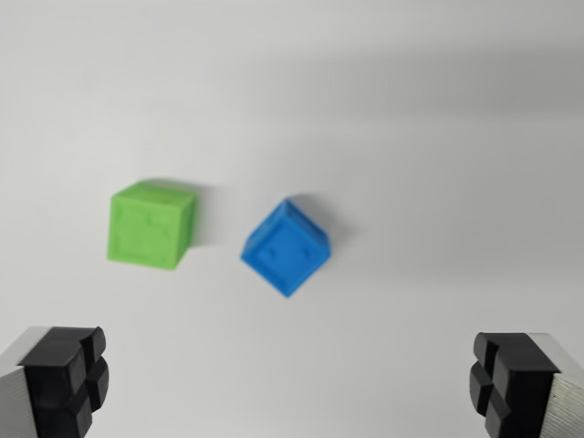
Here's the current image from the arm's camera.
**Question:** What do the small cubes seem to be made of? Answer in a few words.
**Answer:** Probably plastic

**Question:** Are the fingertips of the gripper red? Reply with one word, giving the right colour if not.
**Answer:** Black

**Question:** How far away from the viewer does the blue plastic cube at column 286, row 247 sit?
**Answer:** approx. 14.7 in

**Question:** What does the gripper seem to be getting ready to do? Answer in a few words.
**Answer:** Pick up a small cube

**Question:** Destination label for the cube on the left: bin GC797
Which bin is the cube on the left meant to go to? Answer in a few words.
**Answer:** Bin GC797

